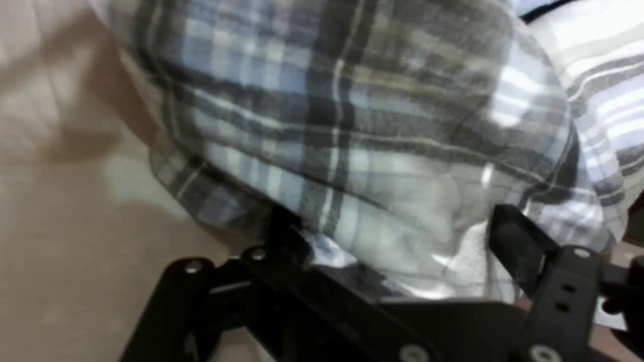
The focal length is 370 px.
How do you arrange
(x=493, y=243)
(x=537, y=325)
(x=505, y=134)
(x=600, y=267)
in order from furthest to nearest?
1. (x=493, y=243)
2. (x=505, y=134)
3. (x=600, y=267)
4. (x=537, y=325)

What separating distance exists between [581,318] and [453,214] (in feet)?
0.187

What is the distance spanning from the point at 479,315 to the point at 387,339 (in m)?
0.032

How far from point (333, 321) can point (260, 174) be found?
56mm

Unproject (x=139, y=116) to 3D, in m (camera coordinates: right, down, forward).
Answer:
(-0.064, -0.023, 0.127)

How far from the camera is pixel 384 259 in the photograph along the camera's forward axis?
0.127 metres

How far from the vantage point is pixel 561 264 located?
0.103 m

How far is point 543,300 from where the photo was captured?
86mm

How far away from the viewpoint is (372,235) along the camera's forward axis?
0.125m

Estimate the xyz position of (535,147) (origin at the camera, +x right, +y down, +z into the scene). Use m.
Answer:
(0.078, -0.013, 0.136)

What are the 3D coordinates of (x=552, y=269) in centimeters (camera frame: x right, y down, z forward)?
(6.1, 2.3, 9.9)

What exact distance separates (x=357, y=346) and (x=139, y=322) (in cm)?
5.2

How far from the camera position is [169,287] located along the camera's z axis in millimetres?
98

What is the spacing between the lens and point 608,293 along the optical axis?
11.3 centimetres

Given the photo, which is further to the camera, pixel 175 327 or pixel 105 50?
pixel 105 50

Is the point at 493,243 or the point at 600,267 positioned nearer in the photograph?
the point at 600,267

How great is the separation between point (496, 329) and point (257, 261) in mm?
66

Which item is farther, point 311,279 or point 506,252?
point 506,252

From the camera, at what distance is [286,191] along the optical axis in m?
0.121

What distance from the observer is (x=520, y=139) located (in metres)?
0.133

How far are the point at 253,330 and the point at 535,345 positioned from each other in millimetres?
78

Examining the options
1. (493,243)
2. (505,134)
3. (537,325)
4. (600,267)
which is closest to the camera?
(537,325)

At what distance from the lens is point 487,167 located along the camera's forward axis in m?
0.134
